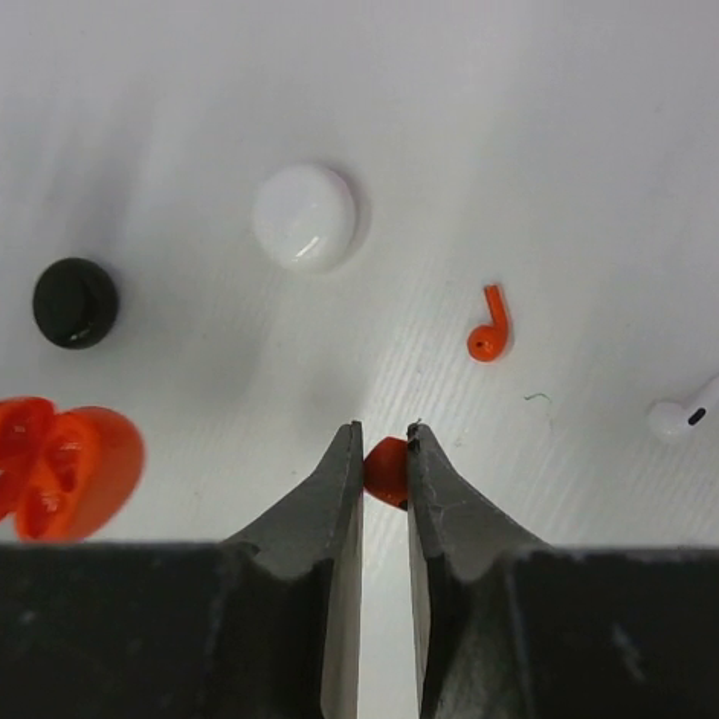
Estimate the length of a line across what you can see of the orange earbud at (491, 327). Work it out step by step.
Physical size ≈ 2.9 cm
Opposite edges: (481, 361), (502, 296)
Size in pixels = √((502 - 481)² + (361 - 296)²) = 68 px
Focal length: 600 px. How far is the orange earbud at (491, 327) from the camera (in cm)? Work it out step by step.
Depth = focal length × physical size / size in pixels = 600 × 2.9 / 68 = 25.6 cm
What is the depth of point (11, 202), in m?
0.346
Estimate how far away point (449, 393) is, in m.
0.260
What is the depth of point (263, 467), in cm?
29.1
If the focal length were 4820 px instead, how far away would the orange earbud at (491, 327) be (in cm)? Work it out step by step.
Depth = focal length × physical size / size in pixels = 4820 × 2.9 / 68 = 205.6 cm
